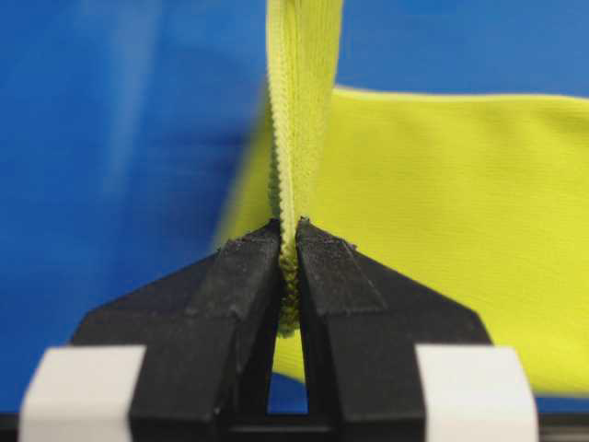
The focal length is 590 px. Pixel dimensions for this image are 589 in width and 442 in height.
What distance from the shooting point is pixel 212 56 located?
0.237 meters

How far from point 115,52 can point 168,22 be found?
0.026 m

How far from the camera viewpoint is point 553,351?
188 millimetres

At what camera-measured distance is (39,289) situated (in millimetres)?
219

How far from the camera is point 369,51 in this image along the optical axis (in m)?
0.227

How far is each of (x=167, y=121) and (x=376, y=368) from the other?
7.15 inches

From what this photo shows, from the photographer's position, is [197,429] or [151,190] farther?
[151,190]

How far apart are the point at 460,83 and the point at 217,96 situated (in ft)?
0.306

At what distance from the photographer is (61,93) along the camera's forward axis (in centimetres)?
24.1

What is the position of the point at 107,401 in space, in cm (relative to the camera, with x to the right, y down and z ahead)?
(-1.9, 2.0, 6.4)

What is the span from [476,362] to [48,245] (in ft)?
0.627

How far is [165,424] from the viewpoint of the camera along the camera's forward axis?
6.3 cm

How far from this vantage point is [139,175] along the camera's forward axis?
0.738 ft

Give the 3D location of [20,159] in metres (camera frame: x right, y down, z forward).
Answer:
(-0.106, -0.023, 0.236)

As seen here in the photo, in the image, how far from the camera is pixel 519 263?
19.9cm

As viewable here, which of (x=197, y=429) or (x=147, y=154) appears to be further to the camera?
(x=147, y=154)

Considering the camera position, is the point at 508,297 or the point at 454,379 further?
the point at 508,297

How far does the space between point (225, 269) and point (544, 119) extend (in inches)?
6.13

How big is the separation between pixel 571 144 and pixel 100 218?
0.175 m

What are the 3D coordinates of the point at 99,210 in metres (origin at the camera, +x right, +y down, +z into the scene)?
(-0.070, -0.003, 0.223)

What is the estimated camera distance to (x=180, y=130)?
0.230m
